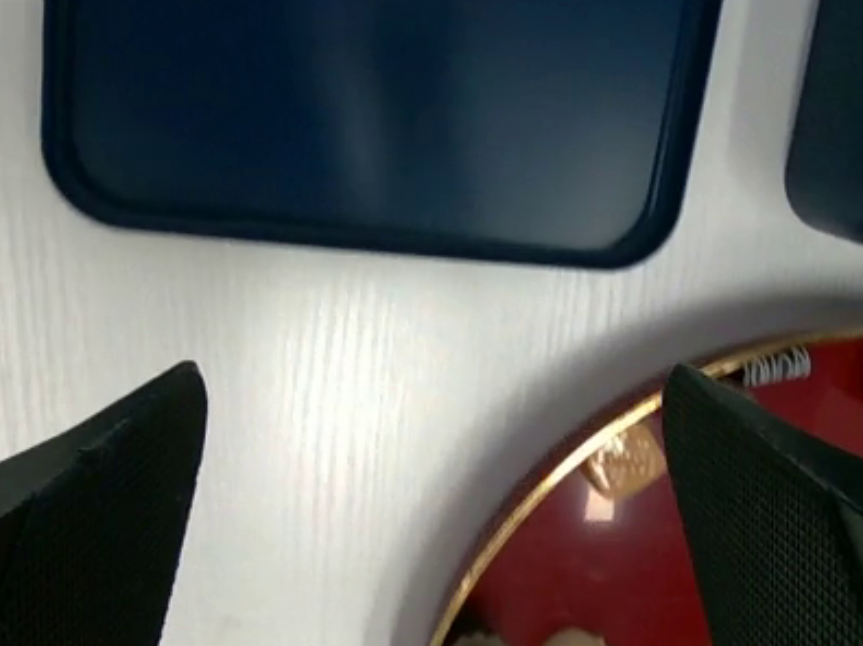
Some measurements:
tool tip to the red plate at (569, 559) along axis	0.037 metres
Euclidean distance to the blue lid from fingertips	0.139 metres
side offset from the jaws to the red plate	right by 0.045 metres
